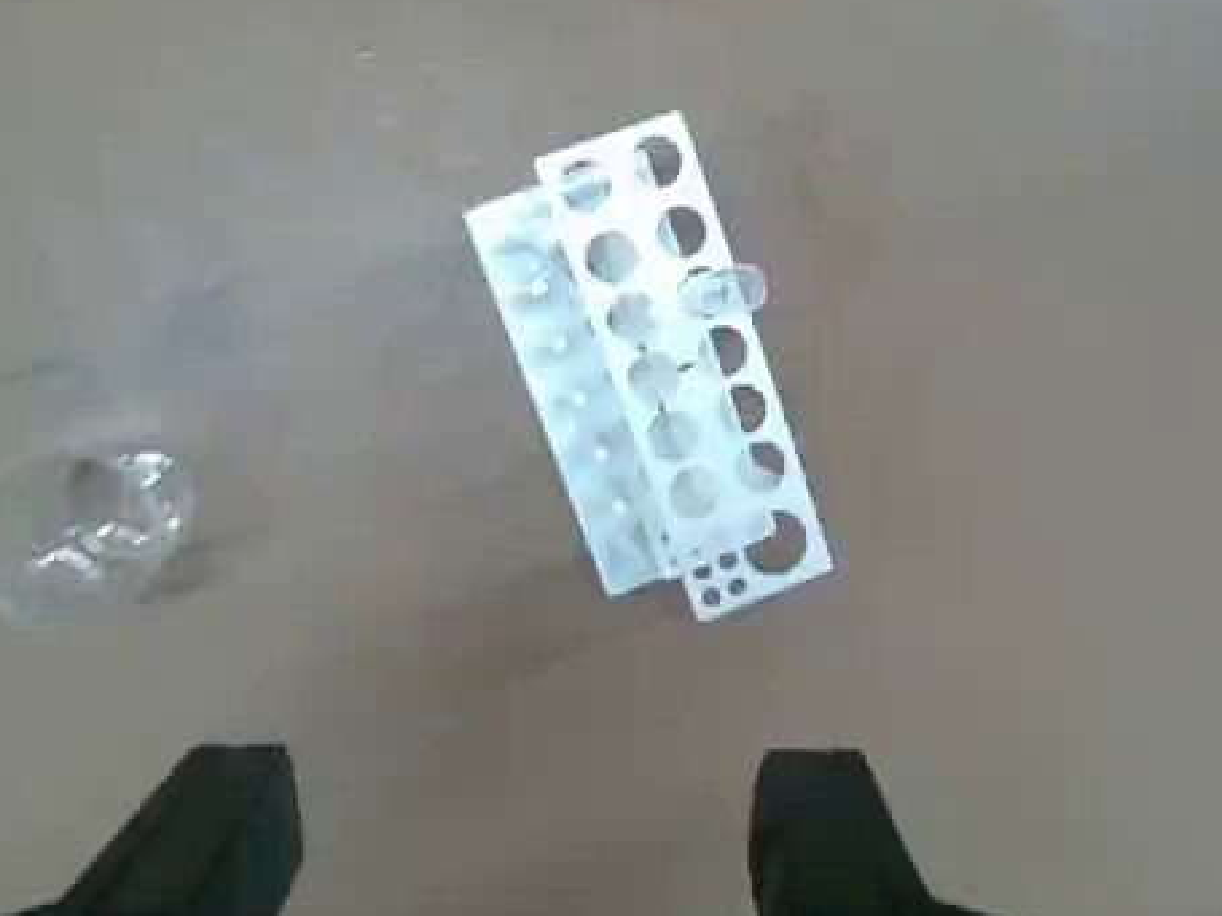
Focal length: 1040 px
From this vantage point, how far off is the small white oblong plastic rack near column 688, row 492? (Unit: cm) About 47.2 centimeters.
